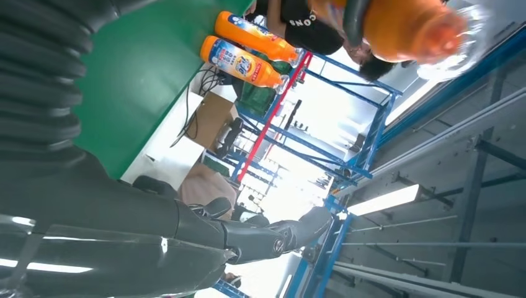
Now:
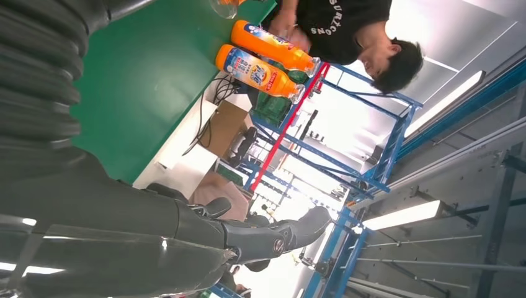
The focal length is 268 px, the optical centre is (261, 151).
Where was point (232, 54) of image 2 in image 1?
[217, 45]
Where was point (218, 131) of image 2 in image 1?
[204, 122]
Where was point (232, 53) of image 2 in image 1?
[216, 45]
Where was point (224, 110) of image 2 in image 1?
[209, 102]
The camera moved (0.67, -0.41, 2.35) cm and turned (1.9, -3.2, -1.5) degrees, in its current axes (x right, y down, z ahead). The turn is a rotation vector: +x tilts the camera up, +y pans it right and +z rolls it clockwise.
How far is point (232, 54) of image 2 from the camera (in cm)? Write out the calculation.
Match in image 1: (217, 45)
Lens distortion: small
With the camera's turn undone = (217, 45) rotated by (-1.9, 3.2, 1.5) degrees = (235, 55)
Disparity in x = 235 - 232 = 3 px, too small to triangulate
Estimated depth ≈ 81.4 cm
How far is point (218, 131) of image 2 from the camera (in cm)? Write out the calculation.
Match in image 1: (204, 122)
Lens distortion: small
With the camera's turn undone = (204, 122) rotated by (-1.9, 3.2, 1.5) degrees = (220, 130)
Disparity in x = 220 - 218 = 2 px, too small to triangulate
Estimated depth ≈ 105.1 cm
